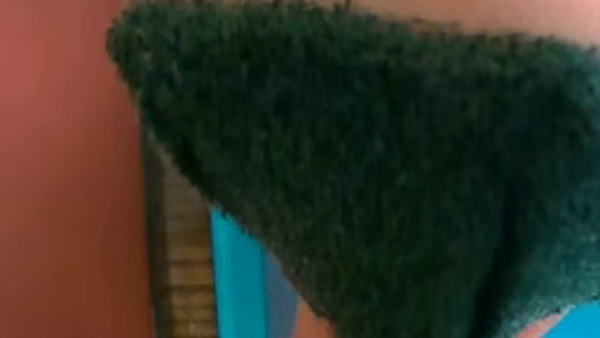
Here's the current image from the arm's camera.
Along the camera's viewing axis, the spot at pixel <319, 19> is 6.0 centimeters out.
The spot at pixel <50, 184> lies at roughly 25.9 centimeters from the camera.
The segment joining the spot at pixel <319, 19> and the spot at pixel <50, 184> has a length of 21.5 centimeters.
The range from the camera to the spot at pixel <254, 177> is 6.9 centimeters.
The spot at pixel <481, 261> sits 6.6 centimeters from the camera.
